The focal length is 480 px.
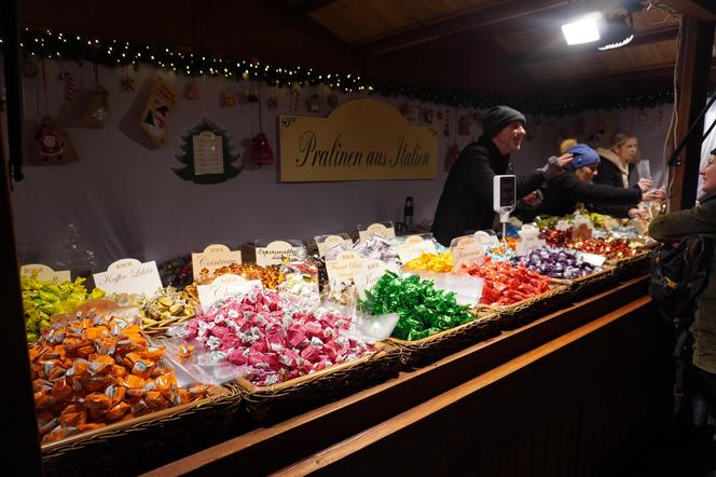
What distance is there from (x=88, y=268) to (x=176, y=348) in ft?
7.86

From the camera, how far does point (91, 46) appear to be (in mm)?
3004

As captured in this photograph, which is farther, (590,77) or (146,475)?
(590,77)

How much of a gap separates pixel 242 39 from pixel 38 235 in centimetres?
206

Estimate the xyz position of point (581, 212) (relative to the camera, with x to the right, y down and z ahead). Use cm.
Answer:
(174, -21, 371)

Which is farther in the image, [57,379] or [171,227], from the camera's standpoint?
[171,227]

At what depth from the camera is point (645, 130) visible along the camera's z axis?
6.21 meters

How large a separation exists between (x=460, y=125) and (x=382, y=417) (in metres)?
4.78

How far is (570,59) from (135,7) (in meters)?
4.88

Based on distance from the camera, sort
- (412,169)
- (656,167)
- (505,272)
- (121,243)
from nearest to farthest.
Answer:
(505,272)
(121,243)
(412,169)
(656,167)

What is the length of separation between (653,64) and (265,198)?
15.7 ft

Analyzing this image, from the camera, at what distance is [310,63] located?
4.19 m

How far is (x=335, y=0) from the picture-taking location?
12.3 feet

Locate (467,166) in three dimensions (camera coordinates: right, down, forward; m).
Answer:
(0.64, -0.42, 2.80)

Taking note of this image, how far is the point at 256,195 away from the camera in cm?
407

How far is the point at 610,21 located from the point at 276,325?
2647 mm

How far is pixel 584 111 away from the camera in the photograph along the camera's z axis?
6.68 meters

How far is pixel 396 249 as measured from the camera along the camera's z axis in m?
2.19

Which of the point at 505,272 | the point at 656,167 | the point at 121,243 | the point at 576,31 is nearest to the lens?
the point at 505,272

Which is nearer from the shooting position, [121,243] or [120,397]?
[120,397]

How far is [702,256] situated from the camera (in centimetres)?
211

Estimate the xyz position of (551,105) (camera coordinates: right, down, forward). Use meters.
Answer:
(2.61, -1.79, 6.41)

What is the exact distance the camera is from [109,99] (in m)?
3.25
